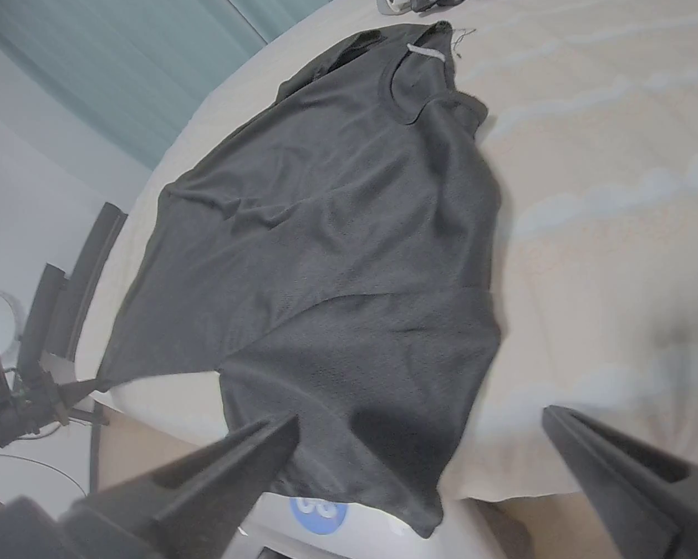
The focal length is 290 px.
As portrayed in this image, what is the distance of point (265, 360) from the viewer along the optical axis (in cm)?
15.6

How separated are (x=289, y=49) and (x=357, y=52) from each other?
1.828ft

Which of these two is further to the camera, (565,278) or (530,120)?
(530,120)

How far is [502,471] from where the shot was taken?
0.310ft

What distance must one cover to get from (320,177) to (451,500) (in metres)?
0.226

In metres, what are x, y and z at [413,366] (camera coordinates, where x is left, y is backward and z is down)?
(-0.026, -0.116, 0.037)

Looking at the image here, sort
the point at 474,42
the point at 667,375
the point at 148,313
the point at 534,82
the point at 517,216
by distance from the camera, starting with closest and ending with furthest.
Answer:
the point at 667,375
the point at 517,216
the point at 534,82
the point at 474,42
the point at 148,313

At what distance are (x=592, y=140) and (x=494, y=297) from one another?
4.00 inches

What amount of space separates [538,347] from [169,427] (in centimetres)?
33.1

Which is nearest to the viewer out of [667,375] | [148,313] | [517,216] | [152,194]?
[667,375]

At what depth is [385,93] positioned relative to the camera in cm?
22.1

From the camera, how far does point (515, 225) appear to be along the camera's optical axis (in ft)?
0.382

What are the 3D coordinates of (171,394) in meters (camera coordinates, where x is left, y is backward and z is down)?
(0.177, -0.256, 0.110)

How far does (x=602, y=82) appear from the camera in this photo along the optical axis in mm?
108

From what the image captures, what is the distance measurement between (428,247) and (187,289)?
0.280 meters

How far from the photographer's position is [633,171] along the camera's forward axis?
0.086 m

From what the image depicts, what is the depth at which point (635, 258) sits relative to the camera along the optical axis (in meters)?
0.078

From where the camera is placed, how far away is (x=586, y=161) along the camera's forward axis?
0.337 ft

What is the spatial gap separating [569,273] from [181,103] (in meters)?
2.413

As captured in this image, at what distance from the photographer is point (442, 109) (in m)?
0.154

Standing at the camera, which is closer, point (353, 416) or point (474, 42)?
point (353, 416)

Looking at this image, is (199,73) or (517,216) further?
(199,73)

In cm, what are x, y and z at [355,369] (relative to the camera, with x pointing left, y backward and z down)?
(-0.2, -12.4, 3.9)
